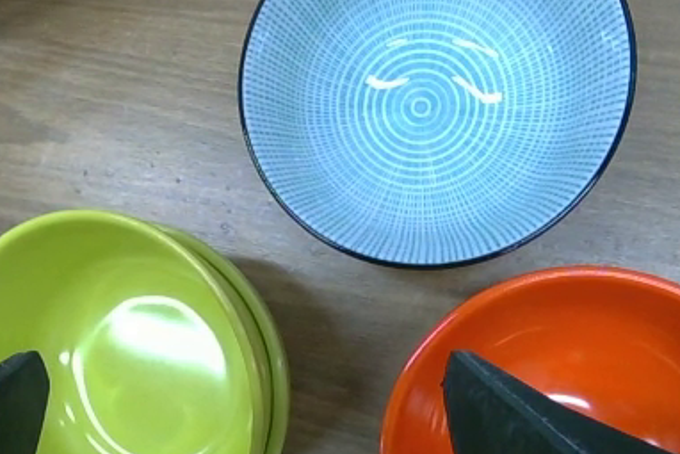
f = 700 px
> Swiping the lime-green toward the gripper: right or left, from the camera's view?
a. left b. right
b. right
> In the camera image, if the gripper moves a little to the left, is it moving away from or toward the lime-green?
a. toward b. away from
a. toward
